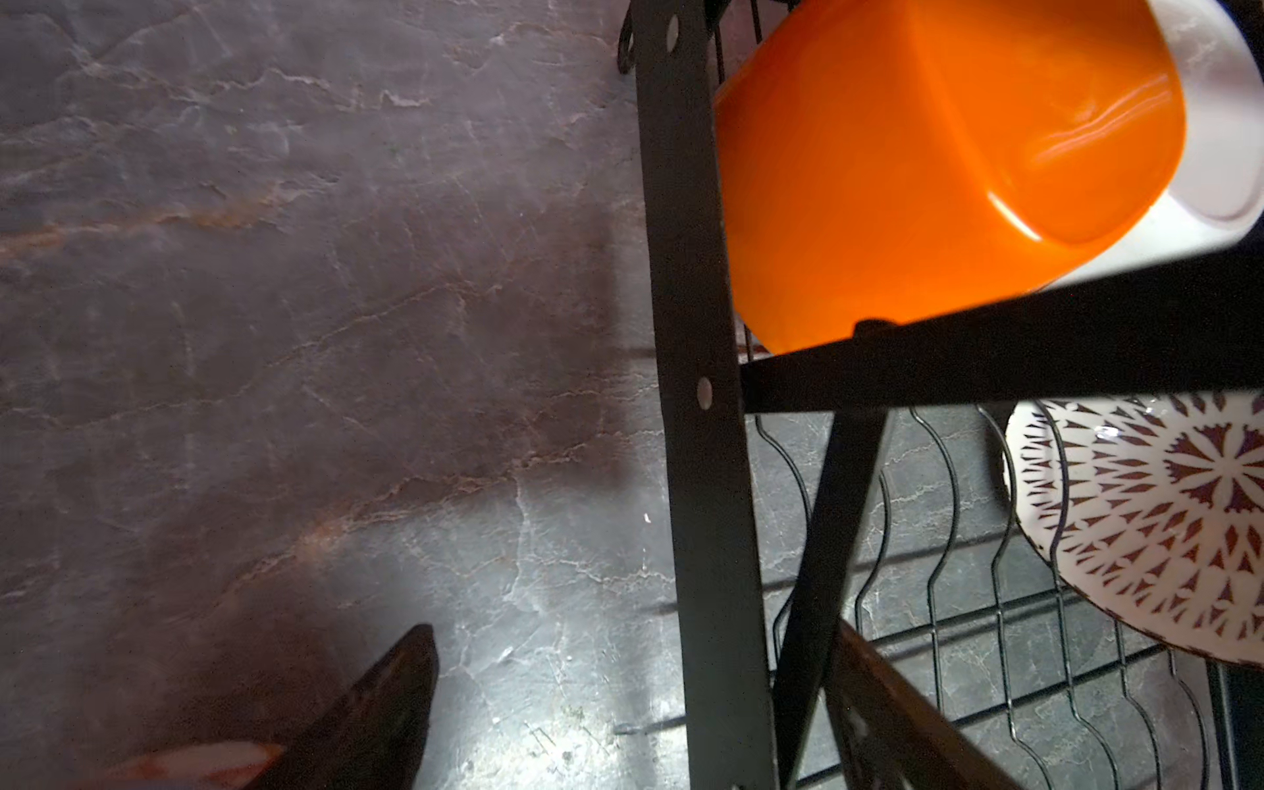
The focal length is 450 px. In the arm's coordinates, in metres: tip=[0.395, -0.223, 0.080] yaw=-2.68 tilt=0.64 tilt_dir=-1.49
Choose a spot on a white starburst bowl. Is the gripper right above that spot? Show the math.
White starburst bowl: at (1152, 566)
Spot straight below the gripper: (571, 568)
Offset right in the image ≈ 0.234 m
Offset up in the image ≈ -0.007 m
Image right, in the arm's axes = (cos(yaw), sin(yaw)) = (cos(-2.68), sin(-2.68)) = (-0.895, -0.445)
Image up, in the arm's axes = (-sin(yaw), cos(yaw)) = (0.445, -0.895)
Move = offset right * image right + offset up * image up = 0.234 * (-0.895, -0.445) + (-0.007) * (0.445, -0.895) = (-0.213, -0.098) m
New position = tip + move = (0.395, -0.223) + (-0.213, -0.098) = (0.182, -0.321) m
Length of the move = sqrt((-0.213)^2 + (-0.098)^2) = 0.234 m
Lined up (within 0.02 m)? 0.234 >= 0.02, so no
